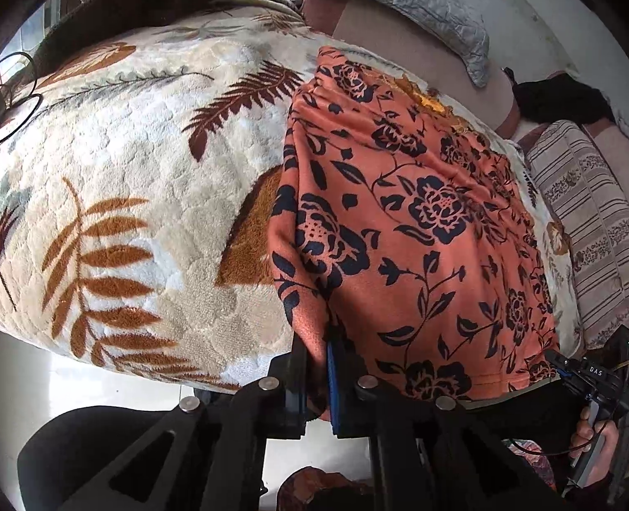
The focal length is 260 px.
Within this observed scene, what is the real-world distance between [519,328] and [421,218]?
203mm

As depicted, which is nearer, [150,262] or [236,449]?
[236,449]

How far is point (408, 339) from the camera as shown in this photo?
17.0cm

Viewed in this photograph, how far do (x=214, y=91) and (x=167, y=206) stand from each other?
14.2 cm

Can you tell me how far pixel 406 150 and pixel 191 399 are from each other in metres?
0.28

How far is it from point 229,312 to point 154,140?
0.14 metres

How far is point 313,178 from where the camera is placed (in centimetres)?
17.4

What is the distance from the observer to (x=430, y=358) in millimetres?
171

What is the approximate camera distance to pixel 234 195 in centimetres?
16.0

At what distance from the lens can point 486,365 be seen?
0.15m

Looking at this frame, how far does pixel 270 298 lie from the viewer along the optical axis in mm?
149

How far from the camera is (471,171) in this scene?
301 mm

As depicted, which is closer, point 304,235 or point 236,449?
point 236,449

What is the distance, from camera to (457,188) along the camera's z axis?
0.28m

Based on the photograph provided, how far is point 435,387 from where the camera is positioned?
0.531ft

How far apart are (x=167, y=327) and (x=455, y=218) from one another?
0.24 metres

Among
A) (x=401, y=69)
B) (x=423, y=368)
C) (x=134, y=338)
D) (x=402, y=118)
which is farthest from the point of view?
(x=401, y=69)

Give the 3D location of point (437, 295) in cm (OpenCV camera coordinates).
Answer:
(10.1, 3.2, 18.9)

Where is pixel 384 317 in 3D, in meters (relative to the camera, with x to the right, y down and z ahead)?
(0.047, 0.042, 0.164)

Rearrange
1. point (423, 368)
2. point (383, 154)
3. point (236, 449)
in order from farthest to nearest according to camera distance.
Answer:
point (383, 154) → point (423, 368) → point (236, 449)

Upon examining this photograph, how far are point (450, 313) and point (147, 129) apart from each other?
11.38 inches

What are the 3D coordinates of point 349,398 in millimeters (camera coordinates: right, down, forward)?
(11, 45, 71)

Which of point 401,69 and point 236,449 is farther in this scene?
point 401,69
